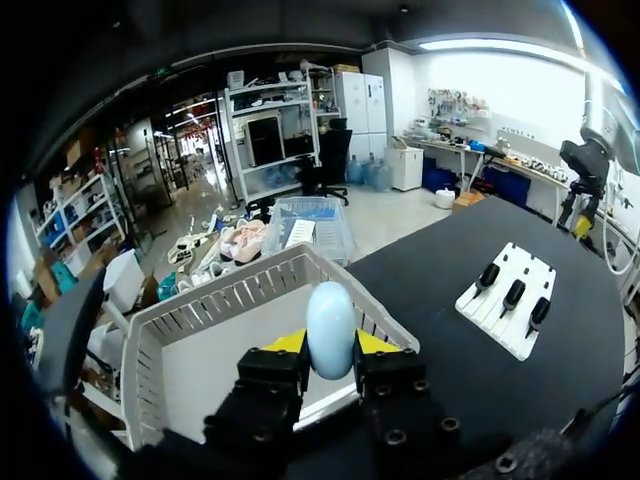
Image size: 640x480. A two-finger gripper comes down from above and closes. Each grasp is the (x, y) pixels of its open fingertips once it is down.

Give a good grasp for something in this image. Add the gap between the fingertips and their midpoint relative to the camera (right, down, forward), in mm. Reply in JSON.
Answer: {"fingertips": [[474, 279], [494, 293]], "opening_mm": 49, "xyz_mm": [258, 59, 294]}

